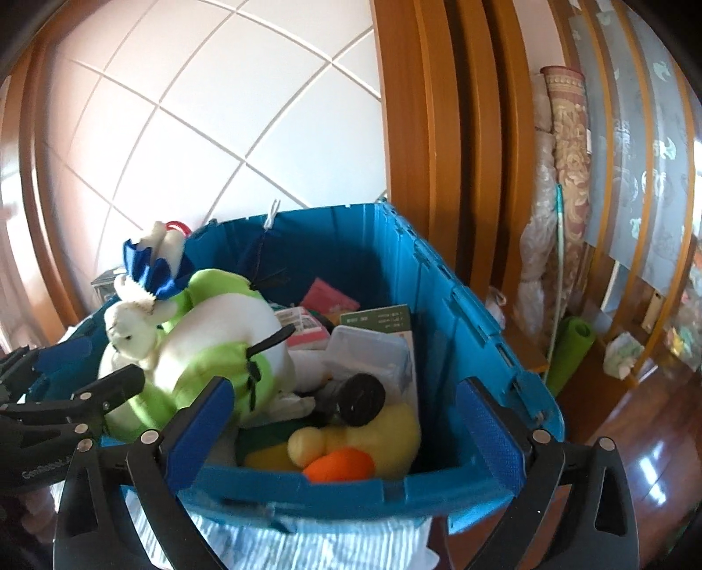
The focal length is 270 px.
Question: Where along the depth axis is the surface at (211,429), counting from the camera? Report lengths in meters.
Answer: 0.084 meters, roughly.

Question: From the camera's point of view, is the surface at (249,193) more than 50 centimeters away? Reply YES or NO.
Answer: YES

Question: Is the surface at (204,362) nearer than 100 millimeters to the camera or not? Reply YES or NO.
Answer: NO

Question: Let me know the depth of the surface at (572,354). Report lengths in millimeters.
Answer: Maybe 830 millimeters.

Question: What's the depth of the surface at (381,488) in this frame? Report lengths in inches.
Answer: 3.7 inches from the camera.

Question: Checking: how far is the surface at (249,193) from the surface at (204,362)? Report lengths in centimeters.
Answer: roughly 75.4 centimeters

